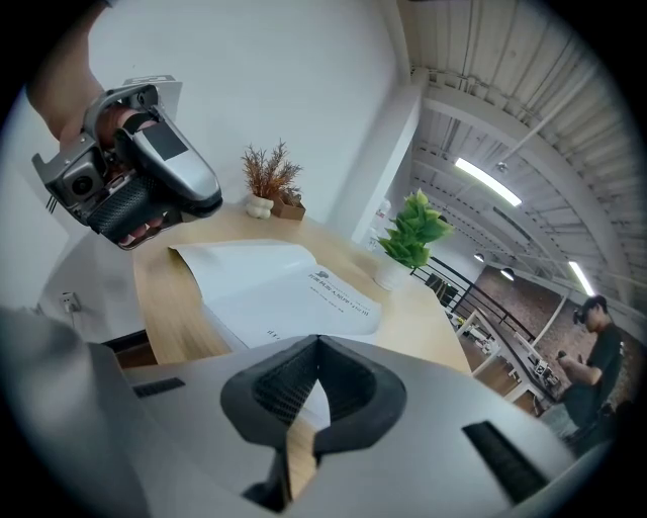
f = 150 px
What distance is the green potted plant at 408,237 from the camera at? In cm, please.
Somewhere near 39.2 centimetres.
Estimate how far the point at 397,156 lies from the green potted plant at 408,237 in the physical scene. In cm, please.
I'd say 153.7 centimetres.
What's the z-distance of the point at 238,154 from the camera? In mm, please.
I'd estimate 509 millimetres.
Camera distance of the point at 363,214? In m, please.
The point at 363,214 sits about 1.438 metres away.
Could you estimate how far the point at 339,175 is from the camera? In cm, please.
That's 118.9 centimetres.
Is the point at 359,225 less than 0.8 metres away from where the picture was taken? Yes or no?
No
